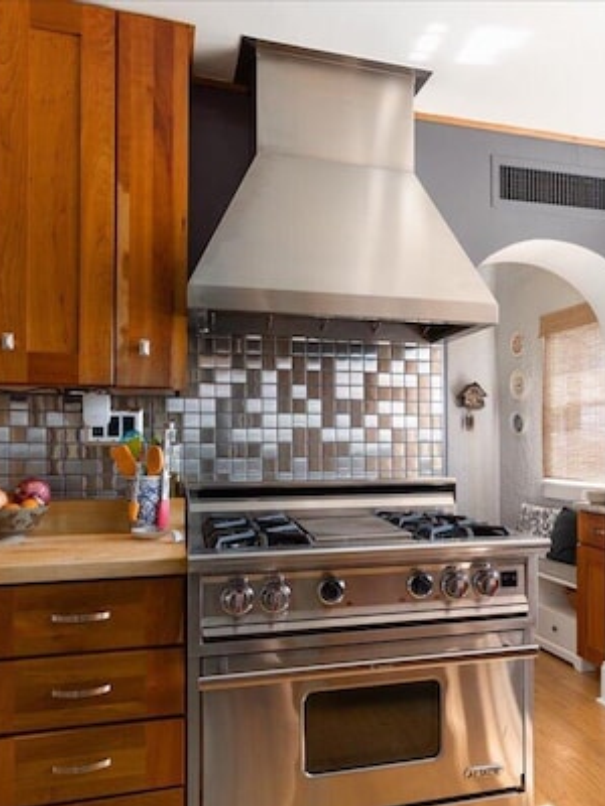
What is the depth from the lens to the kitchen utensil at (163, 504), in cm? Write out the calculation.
Edges: (163, 469), (163, 531)
Actual size across the line of sight ≈ 18.8 cm
Apparent size = 531 - 469 = 62 px
Focal length ≈ 700 px
Distance = focal length × actual size / apparent size = 700 × 18.8 / 62 = 212.3 cm
